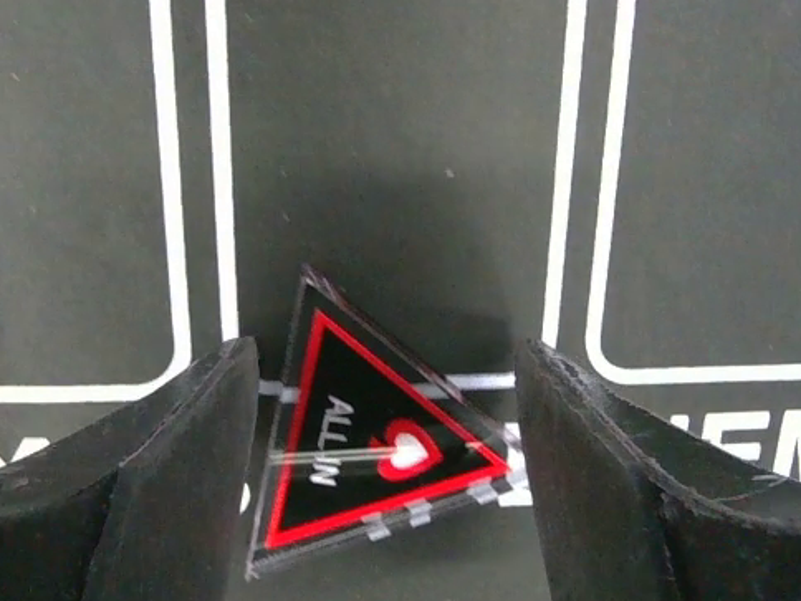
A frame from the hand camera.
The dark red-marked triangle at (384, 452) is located 0.6 in from the end effector's fingertips.
